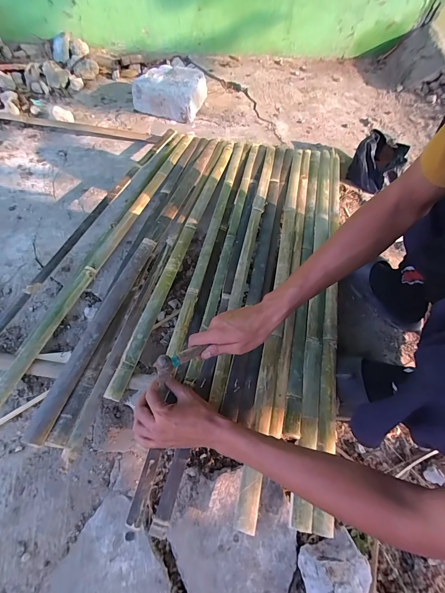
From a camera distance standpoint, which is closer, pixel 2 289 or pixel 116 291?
pixel 116 291

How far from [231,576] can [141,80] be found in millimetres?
1353

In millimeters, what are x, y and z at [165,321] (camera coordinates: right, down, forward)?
(-134, 59, 658)

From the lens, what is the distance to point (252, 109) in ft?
3.728

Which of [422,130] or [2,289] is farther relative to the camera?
[422,130]

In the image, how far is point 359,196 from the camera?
37.71 inches

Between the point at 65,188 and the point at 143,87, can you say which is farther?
the point at 143,87

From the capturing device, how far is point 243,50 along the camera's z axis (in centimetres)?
126.6

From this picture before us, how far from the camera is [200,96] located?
3.464 feet

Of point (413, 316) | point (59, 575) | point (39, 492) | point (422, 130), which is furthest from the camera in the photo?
point (422, 130)

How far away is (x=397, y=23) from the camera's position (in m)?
1.252

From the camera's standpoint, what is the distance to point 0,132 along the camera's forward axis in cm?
100.6

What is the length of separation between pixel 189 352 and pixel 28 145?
3.372 feet

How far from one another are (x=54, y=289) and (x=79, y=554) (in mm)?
529

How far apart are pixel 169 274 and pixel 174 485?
0.407 metres

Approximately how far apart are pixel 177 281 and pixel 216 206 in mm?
239

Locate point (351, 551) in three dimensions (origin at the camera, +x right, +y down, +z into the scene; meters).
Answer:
(0.203, 0.401, 0.442)

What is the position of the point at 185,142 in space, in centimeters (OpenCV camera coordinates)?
(-12.9, -53.2, 96.9)

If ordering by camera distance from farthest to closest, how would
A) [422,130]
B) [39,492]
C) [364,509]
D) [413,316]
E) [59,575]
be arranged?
[422,130] > [413,316] > [39,492] > [59,575] > [364,509]

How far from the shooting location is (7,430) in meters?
0.548

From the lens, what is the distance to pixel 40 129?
1.025 m

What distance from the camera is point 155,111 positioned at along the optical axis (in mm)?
1065

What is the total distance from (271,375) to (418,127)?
1.275 metres
